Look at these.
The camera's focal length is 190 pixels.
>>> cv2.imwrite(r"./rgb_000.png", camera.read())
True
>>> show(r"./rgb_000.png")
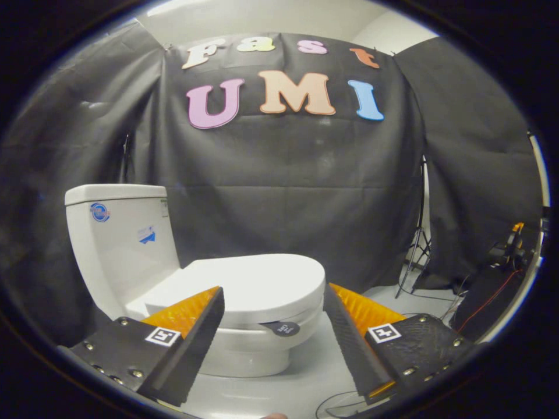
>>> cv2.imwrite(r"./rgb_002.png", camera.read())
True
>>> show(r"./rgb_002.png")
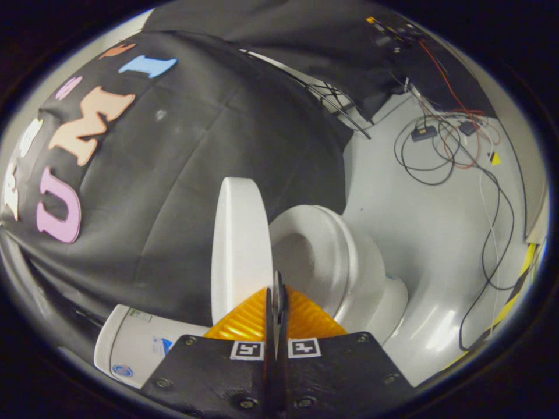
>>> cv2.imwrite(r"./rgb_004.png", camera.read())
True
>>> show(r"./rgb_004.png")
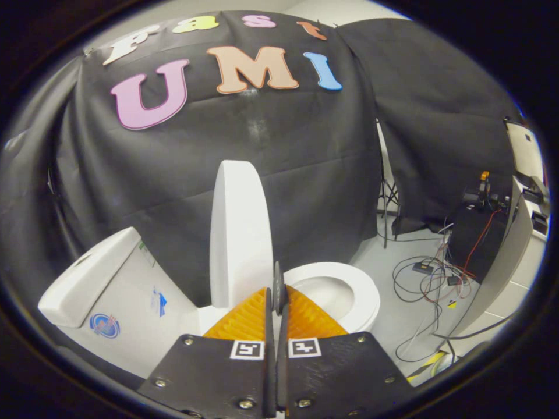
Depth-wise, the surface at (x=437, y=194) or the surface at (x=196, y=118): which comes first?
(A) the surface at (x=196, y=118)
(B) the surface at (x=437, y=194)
(A)
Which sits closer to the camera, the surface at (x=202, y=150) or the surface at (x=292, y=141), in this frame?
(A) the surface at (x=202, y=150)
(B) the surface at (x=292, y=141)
(A)
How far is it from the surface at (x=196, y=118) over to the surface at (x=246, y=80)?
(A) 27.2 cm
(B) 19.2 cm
(A)
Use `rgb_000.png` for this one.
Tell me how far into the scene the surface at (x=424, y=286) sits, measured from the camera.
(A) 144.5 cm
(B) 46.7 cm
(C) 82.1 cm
(C)
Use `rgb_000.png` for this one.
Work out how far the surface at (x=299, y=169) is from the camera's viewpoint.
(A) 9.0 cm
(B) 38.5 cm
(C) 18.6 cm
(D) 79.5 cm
(D)
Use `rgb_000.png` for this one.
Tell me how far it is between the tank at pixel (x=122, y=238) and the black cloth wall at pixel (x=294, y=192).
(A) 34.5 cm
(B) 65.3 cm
(B)
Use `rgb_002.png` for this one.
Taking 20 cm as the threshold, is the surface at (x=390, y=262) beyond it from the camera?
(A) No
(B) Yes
(B)
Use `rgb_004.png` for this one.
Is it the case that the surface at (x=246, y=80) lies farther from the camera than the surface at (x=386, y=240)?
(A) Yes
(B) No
(B)
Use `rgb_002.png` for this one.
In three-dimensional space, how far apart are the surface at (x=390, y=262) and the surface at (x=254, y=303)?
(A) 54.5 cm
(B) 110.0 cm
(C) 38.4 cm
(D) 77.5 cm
(A)
